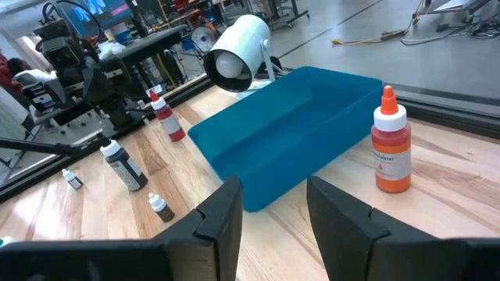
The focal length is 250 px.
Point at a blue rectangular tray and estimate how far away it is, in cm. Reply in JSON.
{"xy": [276, 136], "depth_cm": 44.3}
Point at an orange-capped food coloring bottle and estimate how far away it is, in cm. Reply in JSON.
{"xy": [391, 129], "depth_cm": 23.1}
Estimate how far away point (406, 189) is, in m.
0.272
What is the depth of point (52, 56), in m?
0.473
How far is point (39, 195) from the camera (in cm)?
57.2
